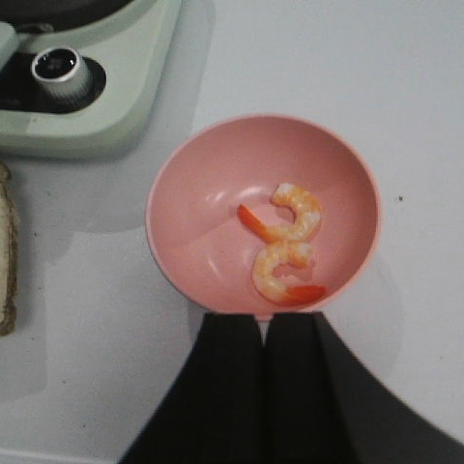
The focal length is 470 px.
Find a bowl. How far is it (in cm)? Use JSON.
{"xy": [237, 159], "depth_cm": 31.7}
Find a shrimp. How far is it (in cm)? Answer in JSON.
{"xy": [289, 195], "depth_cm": 32.1}
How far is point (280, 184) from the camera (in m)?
0.327
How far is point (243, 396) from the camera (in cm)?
8.2
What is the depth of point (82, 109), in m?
0.310
